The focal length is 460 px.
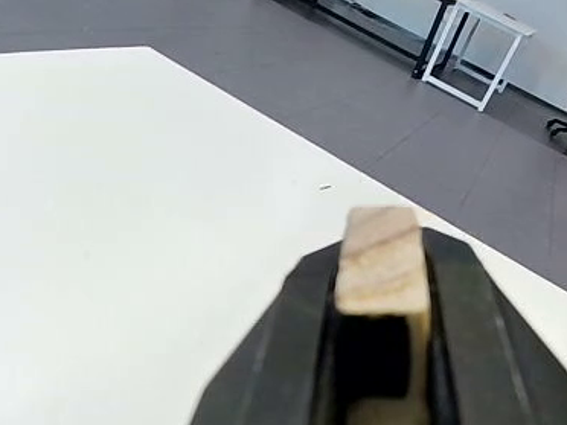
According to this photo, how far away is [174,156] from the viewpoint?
451 mm

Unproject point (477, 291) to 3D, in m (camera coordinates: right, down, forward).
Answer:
(0.029, 0.012, 0.066)

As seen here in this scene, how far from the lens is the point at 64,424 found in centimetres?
22.3

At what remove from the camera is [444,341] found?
6.0cm

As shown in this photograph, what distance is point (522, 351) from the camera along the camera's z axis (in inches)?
2.22

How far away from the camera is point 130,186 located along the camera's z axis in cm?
39.2

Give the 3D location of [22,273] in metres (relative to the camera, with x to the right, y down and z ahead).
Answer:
(-0.146, 0.035, 0.292)

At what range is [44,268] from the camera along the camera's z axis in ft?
0.979

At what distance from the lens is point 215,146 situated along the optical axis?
48.8cm

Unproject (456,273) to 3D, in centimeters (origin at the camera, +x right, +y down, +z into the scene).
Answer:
(2.8, 1.0, 7.0)

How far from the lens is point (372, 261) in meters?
0.073

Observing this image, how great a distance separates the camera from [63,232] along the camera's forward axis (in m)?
0.328
